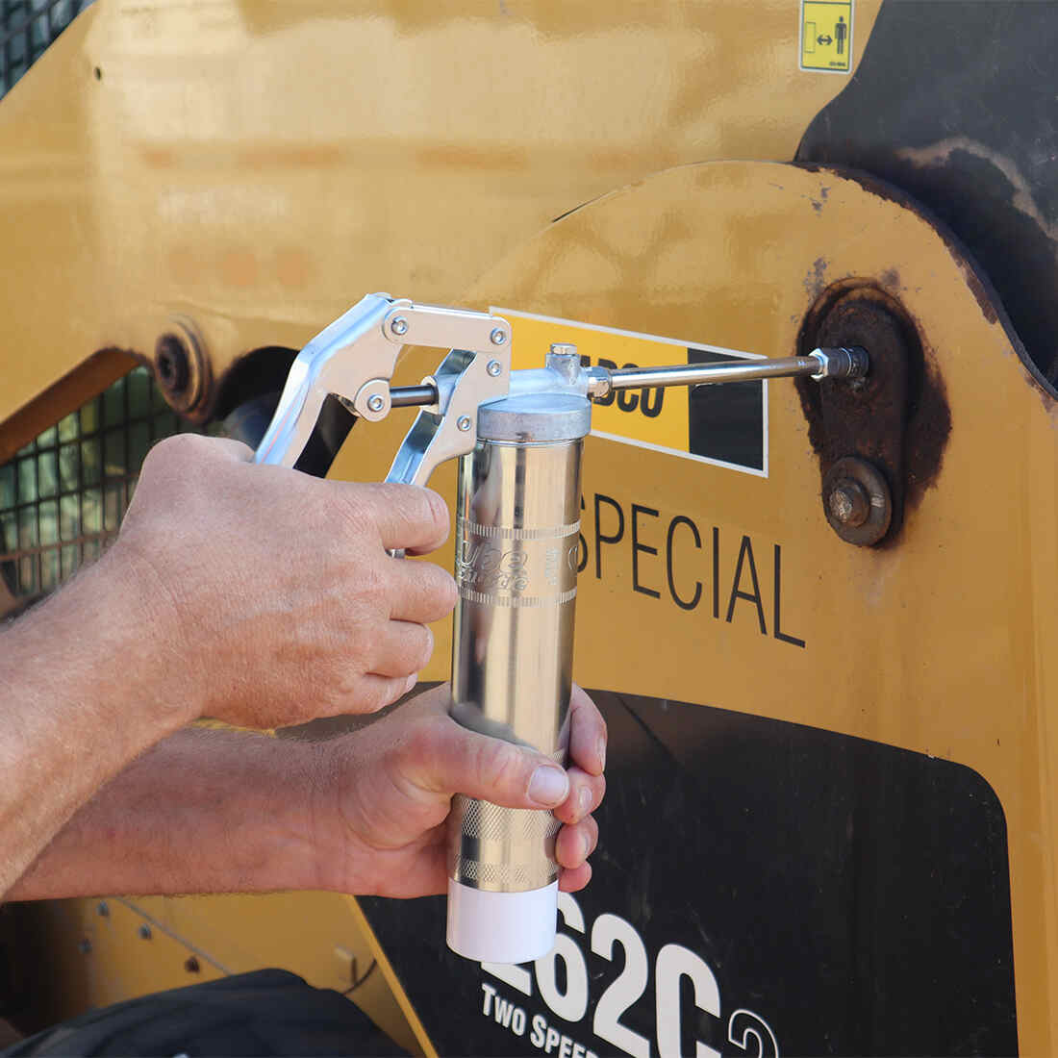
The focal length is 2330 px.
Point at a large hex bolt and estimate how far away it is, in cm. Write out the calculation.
Location: (857, 501)
Edges: (844, 458), (869, 543)
Apparent size = sqrt((869 - 844)^2 + (543 - 458)^2) = 89 px
Physical size: about 4.5 cm
Distance from the camera = focal length * physical size / apparent size = 2330 * 4.5 / 89 = 117.8 cm
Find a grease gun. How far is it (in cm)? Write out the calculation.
Location: (497, 553)
Edges: (482, 315), (524, 961)
Apparent size = sqrt((524 - 482)^2 + (961 - 315)^2) = 647 px
Physical size: about 30.4 cm
Distance from the camera = focal length * physical size / apparent size = 2330 * 30.4 / 647 = 109.5 cm
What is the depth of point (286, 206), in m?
1.642
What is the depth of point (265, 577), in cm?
103.9
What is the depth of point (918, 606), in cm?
117.0
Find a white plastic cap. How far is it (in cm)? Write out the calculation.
Location: (501, 922)
Edges: (448, 922), (554, 922)
Apparent size = 554 - 448 = 106 px
Physical size: about 5.2 cm
Distance from the camera = focal length * physical size / apparent size = 2330 * 5.2 / 106 = 114.3 cm
